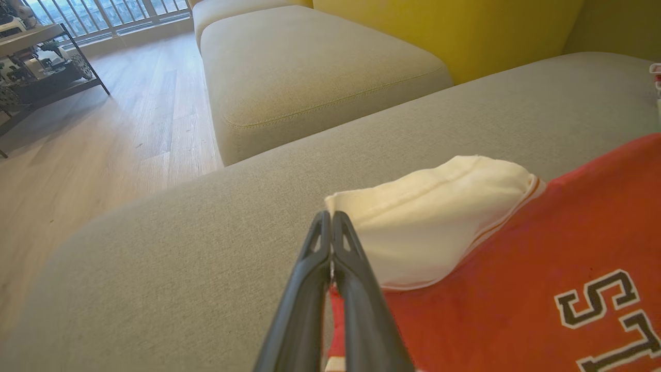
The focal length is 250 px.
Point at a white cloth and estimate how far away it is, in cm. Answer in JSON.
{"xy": [428, 206], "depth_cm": 12.6}
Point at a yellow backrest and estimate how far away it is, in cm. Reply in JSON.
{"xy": [465, 26], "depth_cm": 57.0}
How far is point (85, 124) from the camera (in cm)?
140.2
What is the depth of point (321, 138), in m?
0.37
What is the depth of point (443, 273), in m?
0.15
